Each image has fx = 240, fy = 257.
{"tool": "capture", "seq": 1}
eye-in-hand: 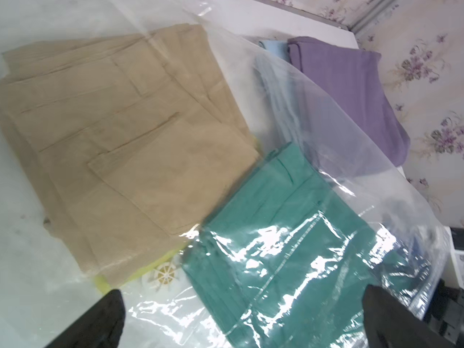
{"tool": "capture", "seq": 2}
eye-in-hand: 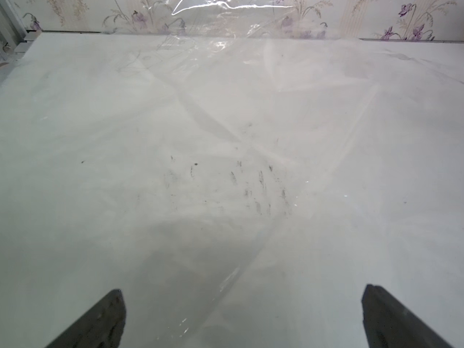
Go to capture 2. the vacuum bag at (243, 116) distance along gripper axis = 20 centimetres
